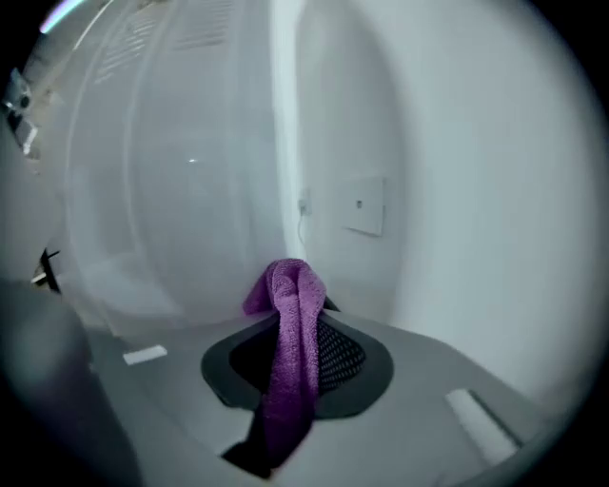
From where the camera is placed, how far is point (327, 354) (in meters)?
0.075

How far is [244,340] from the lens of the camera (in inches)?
2.34

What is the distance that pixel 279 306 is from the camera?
91mm

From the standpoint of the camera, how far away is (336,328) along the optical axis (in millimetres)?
73

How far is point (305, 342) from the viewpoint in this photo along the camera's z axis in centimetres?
8.1
